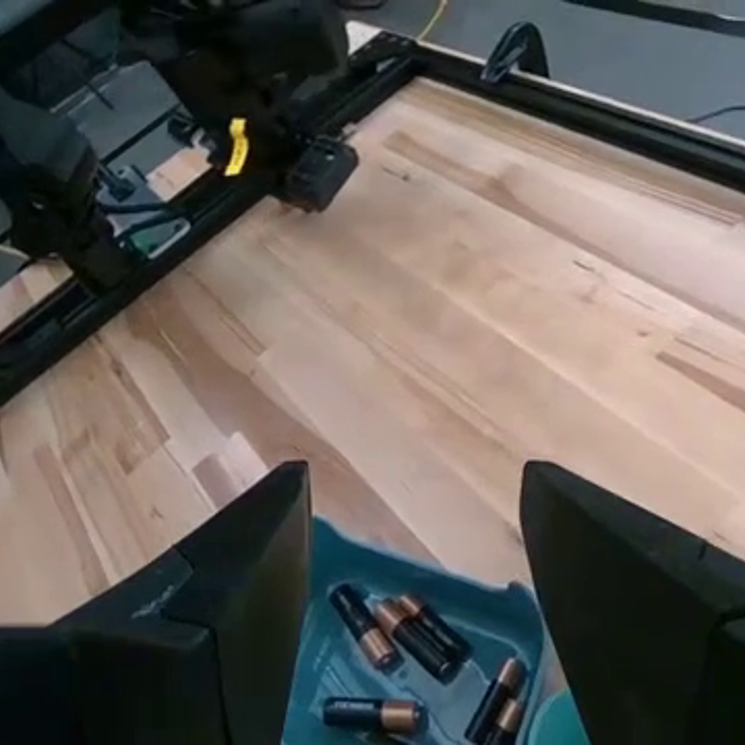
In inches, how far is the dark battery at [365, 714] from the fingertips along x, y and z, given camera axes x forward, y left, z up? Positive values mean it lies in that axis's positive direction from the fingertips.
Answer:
(8.8, 0.4, -6.0)
